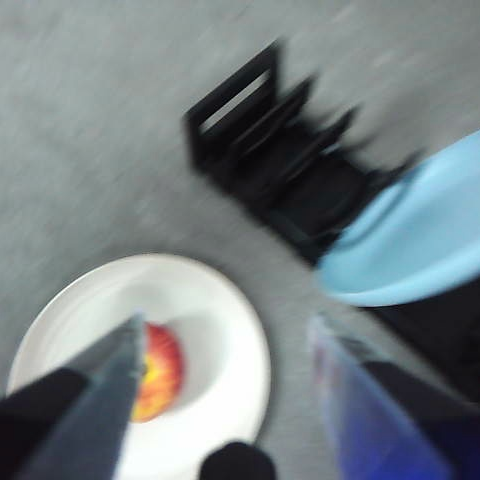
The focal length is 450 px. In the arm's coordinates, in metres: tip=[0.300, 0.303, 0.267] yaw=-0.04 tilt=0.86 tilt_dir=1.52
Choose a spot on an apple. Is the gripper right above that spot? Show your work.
Apple: at (160, 382)
Where the gripper would land: (221, 420)
Gap right in the picture ≈ -0.045 m
Gap up in the picture ≈ 0.022 m
Picture right, in the arm's axes = (cos(yaw), sin(yaw)) = (cos(-0.04), sin(-0.04)) = (0.999, -0.040)
Picture up, in the arm's axes = (-sin(yaw), cos(yaw)) = (0.040, 0.999)
Move = gap right × picture right + gap up × picture up = -0.045 × (0.999, -0.040) + 0.022 × (0.040, 0.999) = (-0.044, 0.024) m
New position = tip + move = (0.300, 0.303) + (-0.044, 0.024) = (0.256, 0.327) m
Distance to move = √((-0.044)² + 0.024²) = 0.050 m
Lined up (within 0.02 m)? 0.050 ≥ 0.02, so no
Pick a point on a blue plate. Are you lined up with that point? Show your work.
Blue plate: at (463, 212)
Where the gripper would land: (221, 420)
Gap right in the picture ≈ 0.143 m
Gap up in the picture ≈ 0.104 m
Picture right, in the arm's axes = (cos(yaw), sin(yaw)) = (cos(-0.04), sin(-0.04)) = (0.999, -0.040)
Picture up, in the arm's axes = (-sin(yaw), cos(yaw)) = (0.040, 0.999)
Move = gap right × picture right + gap up × picture up = 0.143 × (0.999, -0.040) + 0.104 × (0.040, 0.999) = (0.147, 0.098) m
New position = tip + move = (0.300, 0.303) + (0.147, 0.098) = (0.447, 0.401) m
Distance to move = √(0.147² + 0.098²) = 0.177 m
Lined up (within 0.02 m)? 0.177 ≥ 0.02, so no
